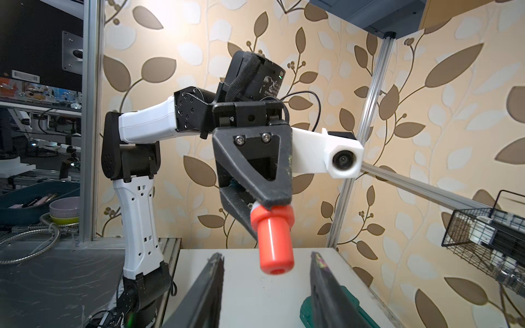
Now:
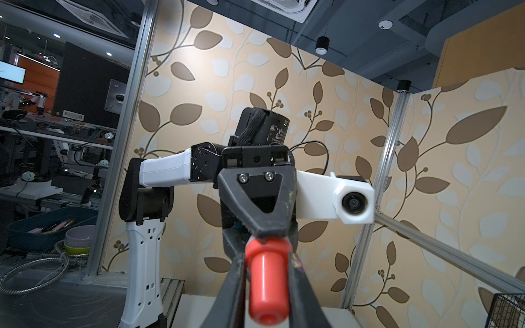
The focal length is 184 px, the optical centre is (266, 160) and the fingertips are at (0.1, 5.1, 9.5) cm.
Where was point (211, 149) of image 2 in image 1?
[197, 95]
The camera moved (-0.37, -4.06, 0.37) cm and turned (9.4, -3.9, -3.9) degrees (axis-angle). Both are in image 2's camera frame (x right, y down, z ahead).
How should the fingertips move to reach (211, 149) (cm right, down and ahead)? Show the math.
Match in image 1: (197, 95)
Lens distortion: small, but non-square pixels can throw off triangulation
Depth by eye ≈ 26.9 cm
Right of the camera = (x - centre x) · depth / focal length = (211 - 266) · 26.9 / 184 = -8.0 cm
Down from the camera = (y - centre y) · depth / focal length = (149 - 160) · 26.9 / 184 = -1.6 cm
Offset = (right, down, depth) - fingertips = (-8.0, -1.6, 26.9) - (0.1, 5.1, 9.5) = (-8.1, -6.7, 17.4) cm
Is that point where the fingertips would close? no
